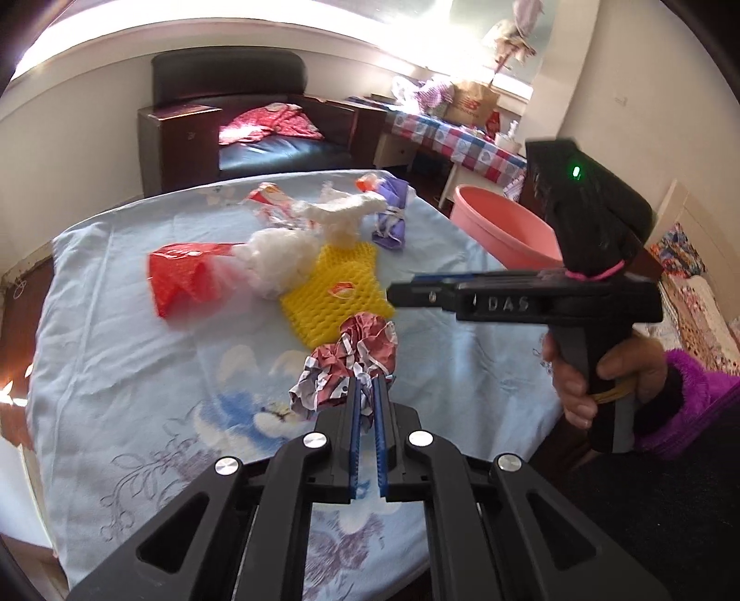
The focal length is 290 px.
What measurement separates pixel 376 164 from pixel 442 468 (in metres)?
2.043

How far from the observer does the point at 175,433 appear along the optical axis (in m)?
0.133

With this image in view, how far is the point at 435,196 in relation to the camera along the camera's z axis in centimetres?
181.3

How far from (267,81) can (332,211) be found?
4.400 feet

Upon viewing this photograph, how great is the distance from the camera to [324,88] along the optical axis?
1.403m

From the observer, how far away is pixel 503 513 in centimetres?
5.3

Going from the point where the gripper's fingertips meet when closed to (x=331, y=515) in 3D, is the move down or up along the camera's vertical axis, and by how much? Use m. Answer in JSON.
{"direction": "down", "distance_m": 0.075}

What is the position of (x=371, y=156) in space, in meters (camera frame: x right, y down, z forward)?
(0.015, -0.695, 1.118)

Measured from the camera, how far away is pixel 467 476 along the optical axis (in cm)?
6.2

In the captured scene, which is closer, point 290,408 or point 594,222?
point 594,222

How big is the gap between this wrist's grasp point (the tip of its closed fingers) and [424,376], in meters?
0.089

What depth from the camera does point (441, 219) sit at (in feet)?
1.264

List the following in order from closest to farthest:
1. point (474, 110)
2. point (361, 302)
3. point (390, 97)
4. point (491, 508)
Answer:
1. point (491, 508)
2. point (361, 302)
3. point (474, 110)
4. point (390, 97)

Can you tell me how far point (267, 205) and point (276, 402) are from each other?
0.185 m

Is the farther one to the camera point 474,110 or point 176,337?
point 474,110

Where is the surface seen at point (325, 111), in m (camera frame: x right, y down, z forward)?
(-0.183, -0.878, 0.996)

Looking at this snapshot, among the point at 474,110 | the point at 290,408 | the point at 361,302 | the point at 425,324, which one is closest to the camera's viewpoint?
the point at 290,408

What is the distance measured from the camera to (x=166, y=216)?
0.269 metres

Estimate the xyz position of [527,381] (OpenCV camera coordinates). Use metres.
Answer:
(0.145, 0.061, 0.225)

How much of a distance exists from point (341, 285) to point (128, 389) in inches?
7.16

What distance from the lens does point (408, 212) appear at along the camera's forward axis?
39.7 centimetres

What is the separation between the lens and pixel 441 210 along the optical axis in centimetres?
166.4

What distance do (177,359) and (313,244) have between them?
140 mm

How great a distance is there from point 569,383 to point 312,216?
23.6 centimetres

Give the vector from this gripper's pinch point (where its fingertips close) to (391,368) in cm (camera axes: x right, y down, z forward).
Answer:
(1.3, -0.5, 2.3)

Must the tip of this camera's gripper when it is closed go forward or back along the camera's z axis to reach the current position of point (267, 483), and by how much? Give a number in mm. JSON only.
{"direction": "back", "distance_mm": 71}

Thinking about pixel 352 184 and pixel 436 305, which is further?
pixel 352 184
